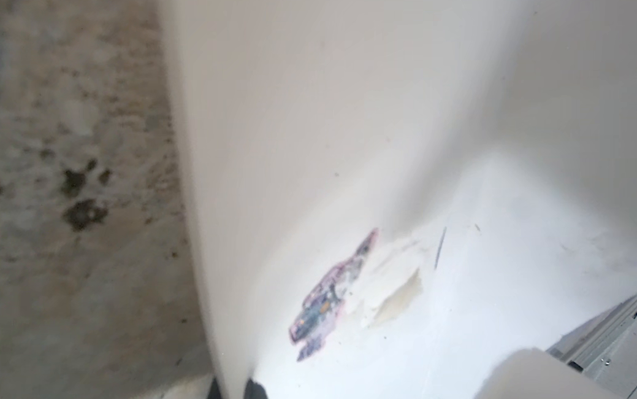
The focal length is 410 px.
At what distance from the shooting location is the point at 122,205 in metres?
0.062

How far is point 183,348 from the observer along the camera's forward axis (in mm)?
90

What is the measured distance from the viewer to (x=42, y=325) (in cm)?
6.3

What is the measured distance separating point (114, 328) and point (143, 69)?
0.154ft

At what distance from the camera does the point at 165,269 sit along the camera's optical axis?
0.247ft

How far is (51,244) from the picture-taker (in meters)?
0.057

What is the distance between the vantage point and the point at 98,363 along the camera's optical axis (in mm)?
76

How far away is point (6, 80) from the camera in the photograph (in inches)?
1.68

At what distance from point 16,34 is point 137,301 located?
0.049 meters

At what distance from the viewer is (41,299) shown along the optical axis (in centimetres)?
6.1

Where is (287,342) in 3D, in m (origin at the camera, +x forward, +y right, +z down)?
(0.114, -0.010, 0.035)

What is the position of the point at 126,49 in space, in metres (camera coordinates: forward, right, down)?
(0.051, -0.026, -0.019)

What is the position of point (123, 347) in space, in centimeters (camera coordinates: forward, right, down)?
(7.8, -3.9, 2.8)

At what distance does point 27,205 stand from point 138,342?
0.128 feet

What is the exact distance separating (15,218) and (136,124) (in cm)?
2.1

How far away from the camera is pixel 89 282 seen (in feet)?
0.214

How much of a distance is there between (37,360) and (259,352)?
5.4cm
